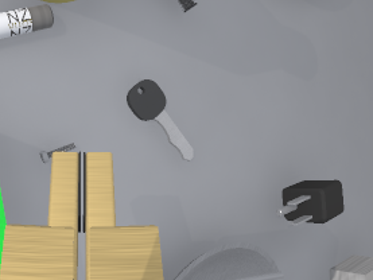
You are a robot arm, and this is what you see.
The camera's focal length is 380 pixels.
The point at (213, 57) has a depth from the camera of 9.0 inches.
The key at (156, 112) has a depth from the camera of 7.9 inches.
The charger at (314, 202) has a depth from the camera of 9.0 inches.
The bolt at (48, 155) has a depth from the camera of 6.6 inches.
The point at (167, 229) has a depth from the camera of 8.0 inches.
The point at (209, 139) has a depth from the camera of 8.7 inches.
